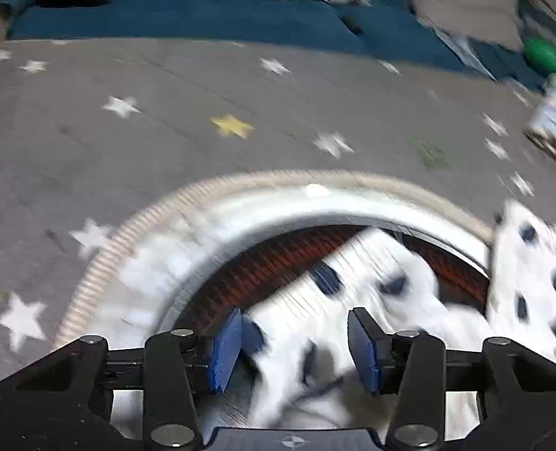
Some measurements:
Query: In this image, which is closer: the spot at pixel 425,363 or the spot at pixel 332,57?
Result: the spot at pixel 425,363
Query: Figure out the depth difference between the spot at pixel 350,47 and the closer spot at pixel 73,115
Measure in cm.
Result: approximately 95.5 centimeters
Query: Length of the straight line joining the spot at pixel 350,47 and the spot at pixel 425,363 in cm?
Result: approximately 128.4 centimeters
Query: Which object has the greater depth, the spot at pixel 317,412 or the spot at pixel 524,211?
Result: the spot at pixel 524,211
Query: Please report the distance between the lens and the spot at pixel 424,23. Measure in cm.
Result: approximately 159.5 centimeters
